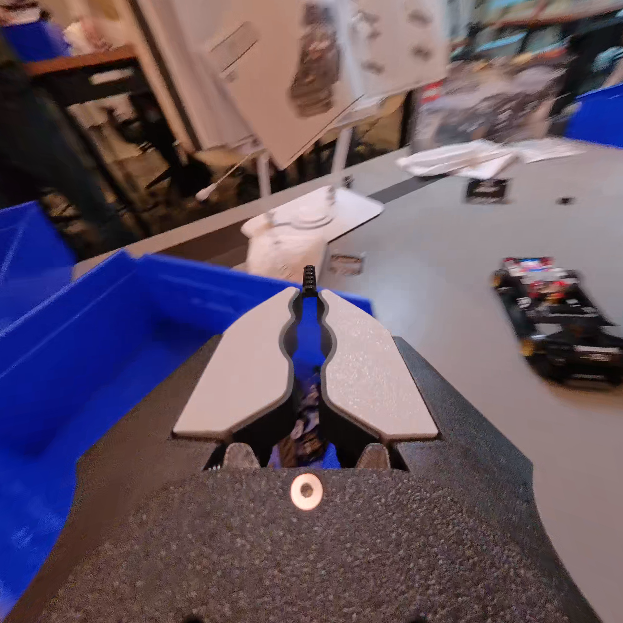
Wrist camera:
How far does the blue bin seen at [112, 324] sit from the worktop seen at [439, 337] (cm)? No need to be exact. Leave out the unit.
36

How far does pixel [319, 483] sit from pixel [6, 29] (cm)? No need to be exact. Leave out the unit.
182

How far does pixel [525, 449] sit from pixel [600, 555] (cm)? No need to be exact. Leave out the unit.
6

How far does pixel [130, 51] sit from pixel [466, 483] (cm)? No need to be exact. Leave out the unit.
166

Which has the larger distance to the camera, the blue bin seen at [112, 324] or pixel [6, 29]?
pixel [6, 29]

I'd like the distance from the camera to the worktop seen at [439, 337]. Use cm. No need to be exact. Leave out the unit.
28

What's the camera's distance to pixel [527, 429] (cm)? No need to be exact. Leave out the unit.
22

